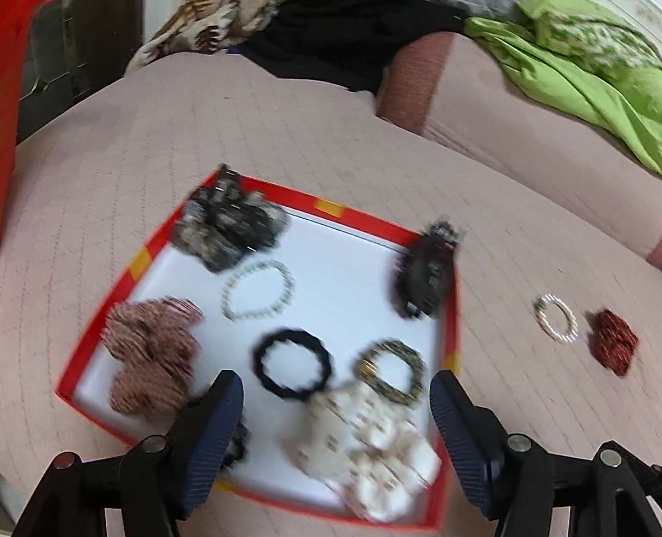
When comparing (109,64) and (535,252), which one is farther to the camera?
(109,64)

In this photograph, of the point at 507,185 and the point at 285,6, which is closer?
the point at 507,185

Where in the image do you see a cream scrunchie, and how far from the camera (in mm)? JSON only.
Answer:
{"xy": [368, 453], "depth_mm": 178}

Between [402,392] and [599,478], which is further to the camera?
[402,392]

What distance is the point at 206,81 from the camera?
535 mm

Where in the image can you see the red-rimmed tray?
(253, 185)

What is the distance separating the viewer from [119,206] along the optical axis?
1.010ft

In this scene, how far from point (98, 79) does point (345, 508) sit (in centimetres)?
118.7

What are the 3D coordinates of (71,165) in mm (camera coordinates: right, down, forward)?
(-349, -144, 340)

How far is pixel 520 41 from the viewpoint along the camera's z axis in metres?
0.448

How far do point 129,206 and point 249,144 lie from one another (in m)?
0.183

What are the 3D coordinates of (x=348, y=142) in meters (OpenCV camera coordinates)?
(0.025, -0.189, 0.480)

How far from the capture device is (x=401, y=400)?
0.219m

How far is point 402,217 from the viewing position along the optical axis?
386 millimetres

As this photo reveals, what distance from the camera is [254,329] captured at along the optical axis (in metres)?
0.245

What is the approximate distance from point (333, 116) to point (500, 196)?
0.989 feet

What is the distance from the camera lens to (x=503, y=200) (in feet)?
1.570

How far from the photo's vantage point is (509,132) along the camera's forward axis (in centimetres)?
52.8

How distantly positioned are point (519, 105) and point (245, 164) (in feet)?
1.631
